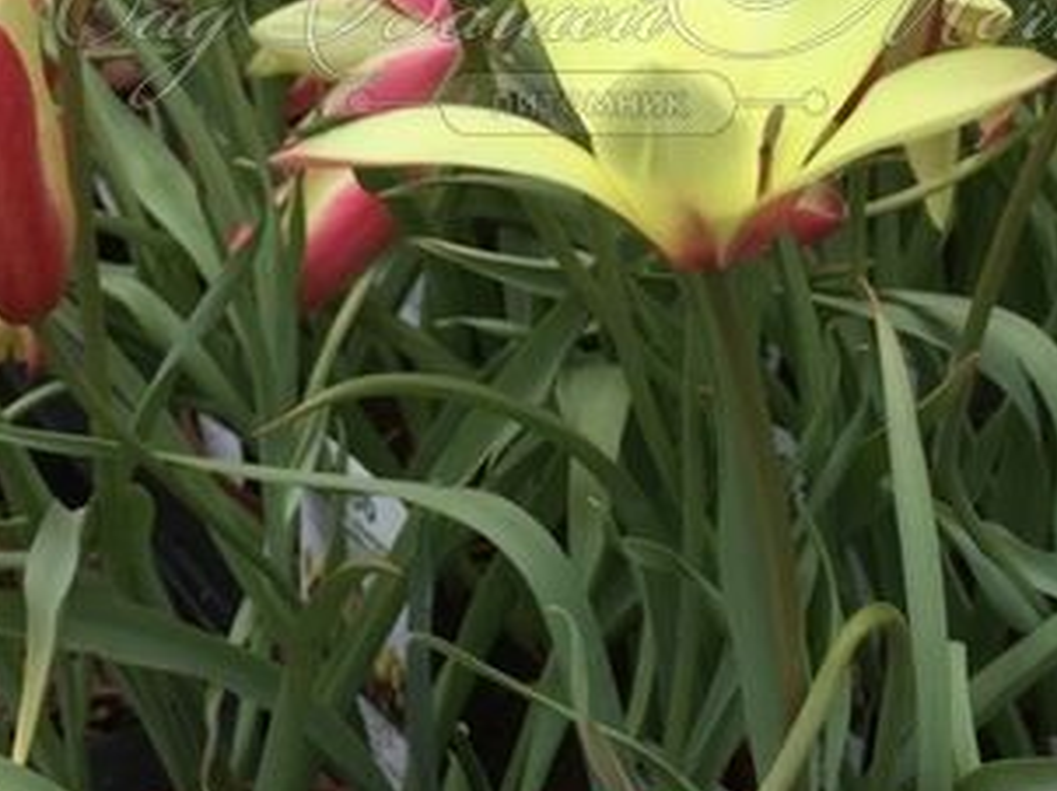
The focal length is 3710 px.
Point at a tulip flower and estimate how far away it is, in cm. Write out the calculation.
Location: (705, 47)
Opposite edges: (292, 152), (1048, 61)
Size in the image = √((1048 - 292)² + (152 - 61)²) = 761 px
Actual size ≈ 8.6 cm
Distance from the camera = focal length × actual size / size in the image = 3710 × 8.6 / 761 = 41.9 cm
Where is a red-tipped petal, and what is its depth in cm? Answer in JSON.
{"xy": [5, 180], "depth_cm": 49.0}
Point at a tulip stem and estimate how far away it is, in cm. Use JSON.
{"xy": [68, 71], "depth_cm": 51.2}
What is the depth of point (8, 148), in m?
0.490
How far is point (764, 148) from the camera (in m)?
0.423
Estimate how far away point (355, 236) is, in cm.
58.8
